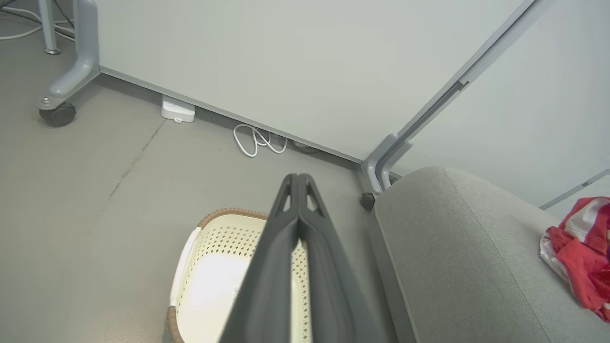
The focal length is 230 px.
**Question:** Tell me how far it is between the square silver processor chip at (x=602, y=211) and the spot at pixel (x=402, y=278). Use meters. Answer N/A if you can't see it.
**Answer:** N/A

**Question:** Give a pixel on the basket, and its distance along the optical axis in meters. Answer N/A if you can't see it.
**Answer:** (x=214, y=267), 0.483 m

**Question:** How far is the spot at pixel (x=238, y=68) from me, looking through this camera? Use meters.
**Answer:** About 0.649 m from the camera.

**Question:** Under 0.3 m from the camera, the spot at pixel (x=69, y=139)?
**Answer:** No.

